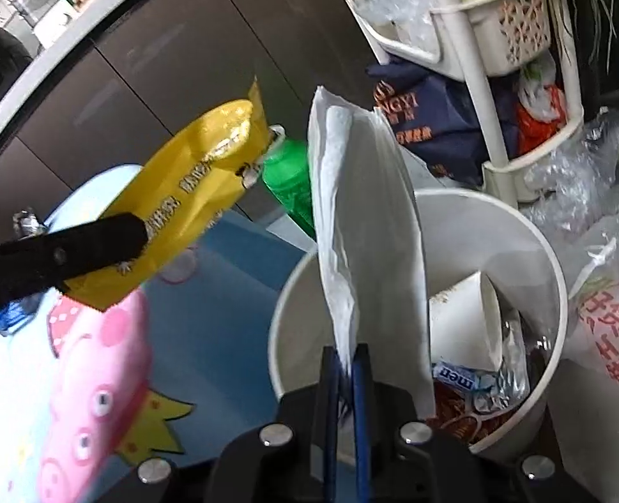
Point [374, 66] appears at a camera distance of 26.4 inches.
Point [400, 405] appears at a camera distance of 3.7 inches.
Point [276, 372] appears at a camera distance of 10.1 inches.
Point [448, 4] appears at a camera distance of 15.2 inches.
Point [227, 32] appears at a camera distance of 31.0 inches.
